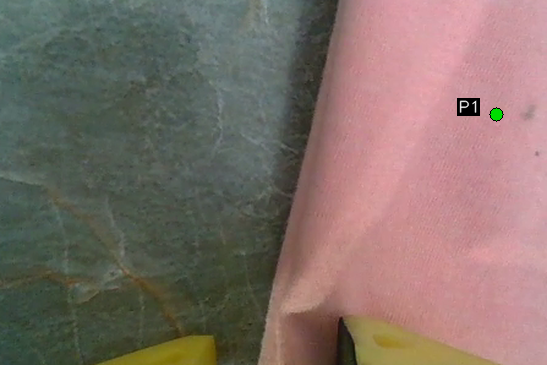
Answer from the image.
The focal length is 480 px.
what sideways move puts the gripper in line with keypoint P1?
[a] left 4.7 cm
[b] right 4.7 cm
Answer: b
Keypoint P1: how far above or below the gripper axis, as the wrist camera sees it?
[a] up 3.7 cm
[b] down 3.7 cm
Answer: a
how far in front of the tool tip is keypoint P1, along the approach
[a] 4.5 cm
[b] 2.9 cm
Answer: b
